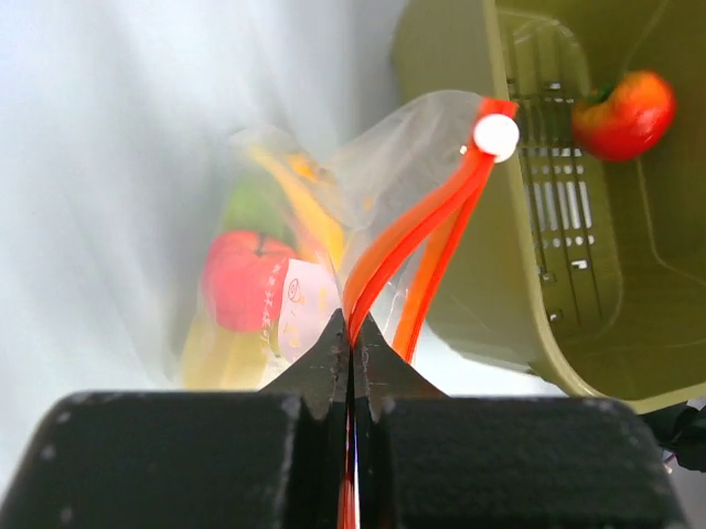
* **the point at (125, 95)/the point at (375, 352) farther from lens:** point at (125, 95)
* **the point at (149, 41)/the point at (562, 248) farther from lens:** point at (562, 248)
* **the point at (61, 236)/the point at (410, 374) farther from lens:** point at (61, 236)
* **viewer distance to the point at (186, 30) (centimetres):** 33.7
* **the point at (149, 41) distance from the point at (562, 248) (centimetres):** 42.0
